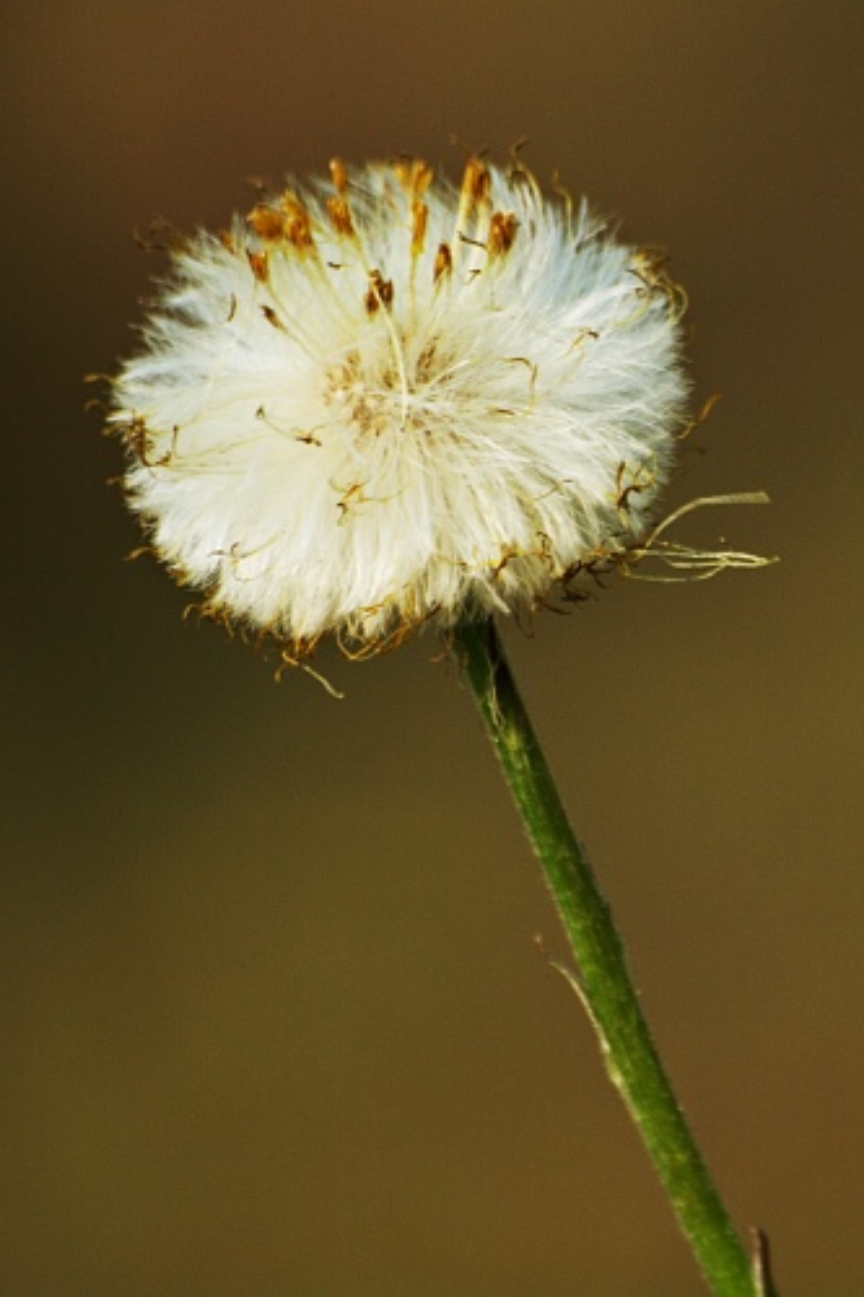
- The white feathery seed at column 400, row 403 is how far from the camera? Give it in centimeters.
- ~17.9 centimeters
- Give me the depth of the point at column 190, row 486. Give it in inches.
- ~7.2 inches
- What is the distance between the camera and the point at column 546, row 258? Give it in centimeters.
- ~18.6 centimeters
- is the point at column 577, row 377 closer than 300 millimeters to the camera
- yes
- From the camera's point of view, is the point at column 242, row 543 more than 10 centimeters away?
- yes
